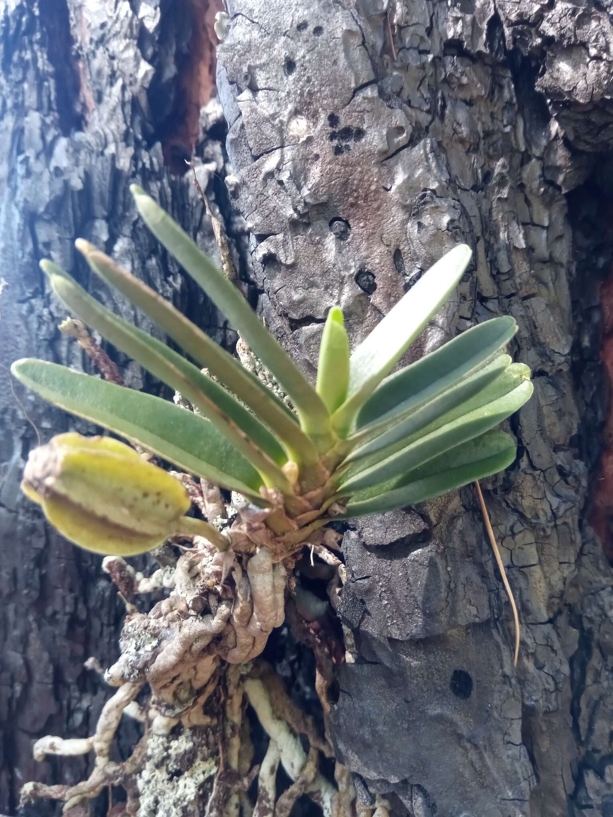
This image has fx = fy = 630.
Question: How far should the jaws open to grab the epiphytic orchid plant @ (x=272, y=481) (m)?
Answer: 0.119 m.

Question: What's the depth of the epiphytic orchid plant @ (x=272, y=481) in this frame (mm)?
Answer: 127 mm.

